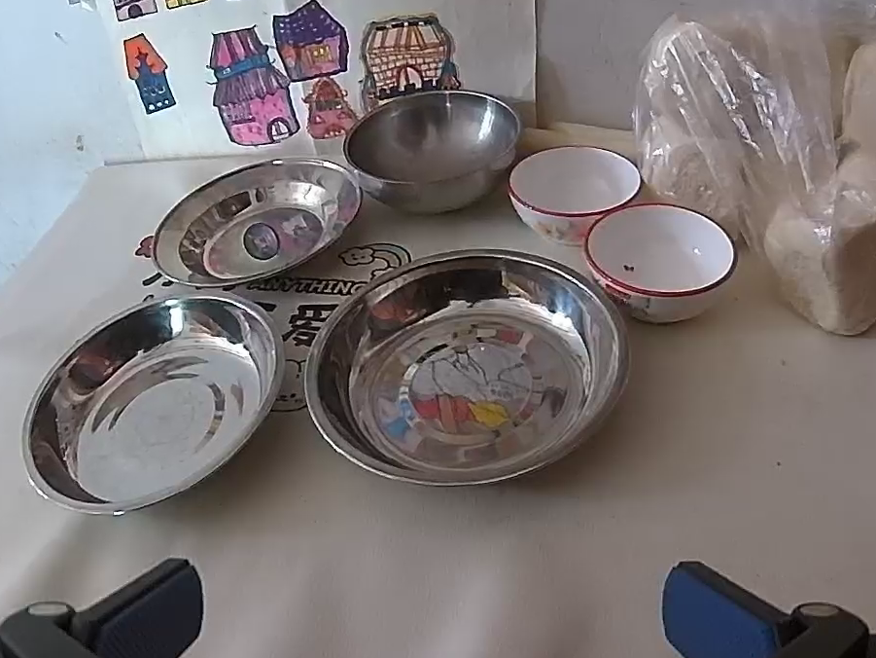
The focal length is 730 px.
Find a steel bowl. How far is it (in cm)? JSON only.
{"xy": [470, 369], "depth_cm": 39.0}
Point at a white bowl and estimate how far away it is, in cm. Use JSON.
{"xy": [658, 259], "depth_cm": 40.9}
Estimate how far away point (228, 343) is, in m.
0.43
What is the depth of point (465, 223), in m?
0.49
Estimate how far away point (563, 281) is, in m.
0.40
